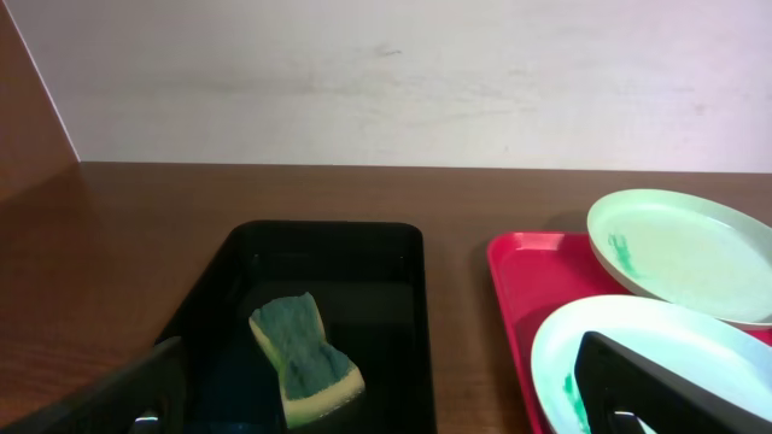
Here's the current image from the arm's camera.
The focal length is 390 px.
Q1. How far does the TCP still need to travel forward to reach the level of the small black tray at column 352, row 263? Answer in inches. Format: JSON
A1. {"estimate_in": 10.5}

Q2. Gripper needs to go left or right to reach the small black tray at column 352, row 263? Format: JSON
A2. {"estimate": "left"}

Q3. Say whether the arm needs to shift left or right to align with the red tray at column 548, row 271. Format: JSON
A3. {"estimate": "right"}

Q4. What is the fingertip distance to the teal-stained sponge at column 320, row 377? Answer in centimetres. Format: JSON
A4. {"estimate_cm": 17.7}

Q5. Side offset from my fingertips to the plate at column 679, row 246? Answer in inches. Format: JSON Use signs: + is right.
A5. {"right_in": 11.9}

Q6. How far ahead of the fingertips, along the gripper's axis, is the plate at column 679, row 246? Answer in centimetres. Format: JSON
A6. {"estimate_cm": 27.8}

